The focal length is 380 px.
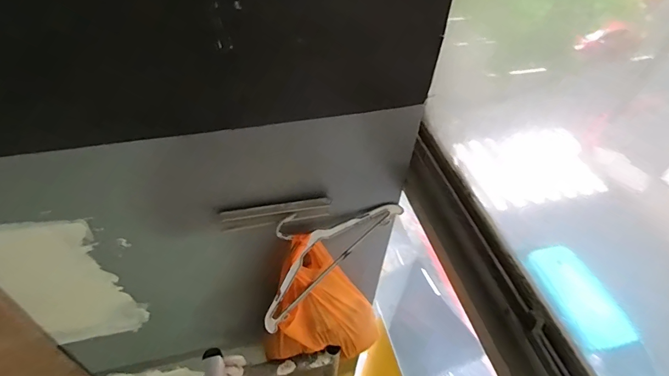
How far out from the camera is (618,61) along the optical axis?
1.999 ft

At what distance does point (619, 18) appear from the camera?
1.927 feet

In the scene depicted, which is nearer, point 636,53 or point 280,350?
point 636,53

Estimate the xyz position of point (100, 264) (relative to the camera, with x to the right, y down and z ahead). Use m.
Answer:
(-0.476, 0.155, 0.788)

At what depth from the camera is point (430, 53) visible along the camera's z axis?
619mm

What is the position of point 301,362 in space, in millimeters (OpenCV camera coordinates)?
(-90, 478, 1075)

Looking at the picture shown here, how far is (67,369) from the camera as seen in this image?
1.039 meters

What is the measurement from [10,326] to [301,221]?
2.358ft

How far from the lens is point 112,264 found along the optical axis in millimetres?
799

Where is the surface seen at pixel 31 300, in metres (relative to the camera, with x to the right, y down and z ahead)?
(-0.626, 0.231, 0.804)

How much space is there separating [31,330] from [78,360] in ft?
0.524

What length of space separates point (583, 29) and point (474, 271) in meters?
0.450

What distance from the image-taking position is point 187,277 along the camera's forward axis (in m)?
0.917

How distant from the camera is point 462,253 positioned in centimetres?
73.8

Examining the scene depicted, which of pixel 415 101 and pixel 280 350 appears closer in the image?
pixel 415 101

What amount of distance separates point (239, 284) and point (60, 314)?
39.3 cm

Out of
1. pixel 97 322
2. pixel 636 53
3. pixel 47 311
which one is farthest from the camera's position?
pixel 97 322

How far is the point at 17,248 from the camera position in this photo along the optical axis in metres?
0.685

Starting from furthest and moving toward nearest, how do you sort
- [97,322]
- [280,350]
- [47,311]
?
[280,350]
[97,322]
[47,311]

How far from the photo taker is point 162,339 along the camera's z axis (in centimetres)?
103.6

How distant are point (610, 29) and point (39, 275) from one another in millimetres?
1114

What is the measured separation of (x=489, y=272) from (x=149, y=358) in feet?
3.075

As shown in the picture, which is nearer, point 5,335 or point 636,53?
point 636,53
